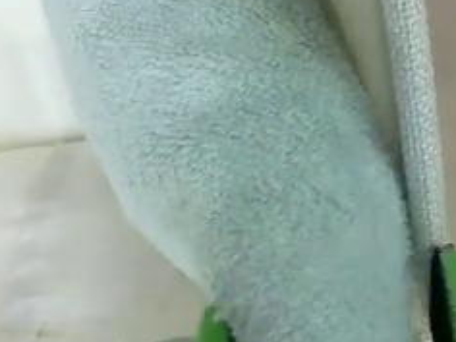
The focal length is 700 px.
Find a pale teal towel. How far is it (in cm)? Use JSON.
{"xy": [213, 120], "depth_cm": 13.4}
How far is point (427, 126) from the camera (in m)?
0.138
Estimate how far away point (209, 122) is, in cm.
13.4
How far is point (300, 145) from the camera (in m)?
0.130
